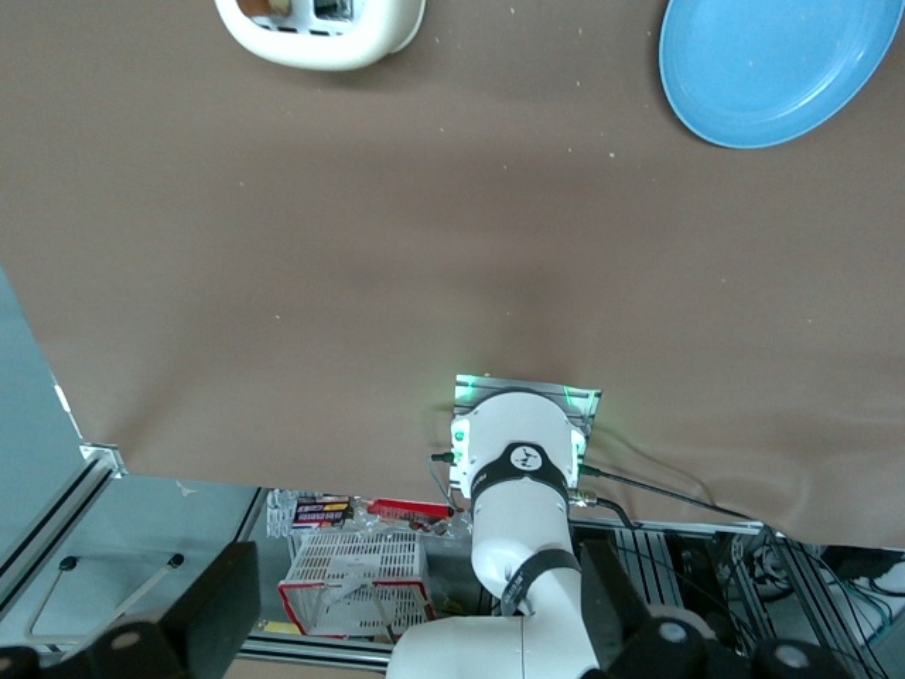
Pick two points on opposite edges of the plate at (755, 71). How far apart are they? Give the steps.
True size ≈ 18.5 cm
Edge pixels: (661, 74), (871, 74)
Apparent size = 871 - 661 = 210 px
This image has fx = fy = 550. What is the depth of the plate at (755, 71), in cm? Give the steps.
Distance from the camera = focal length * true size / apparent size = 550 * 18.5 / 210 = 48.5 cm
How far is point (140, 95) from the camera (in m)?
0.554
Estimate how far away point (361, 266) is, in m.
0.651
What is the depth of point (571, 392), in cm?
74.0
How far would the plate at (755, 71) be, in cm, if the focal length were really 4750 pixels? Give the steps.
Distance from the camera = focal length * true size / apparent size = 4750 * 18.5 / 210 = 418.5 cm
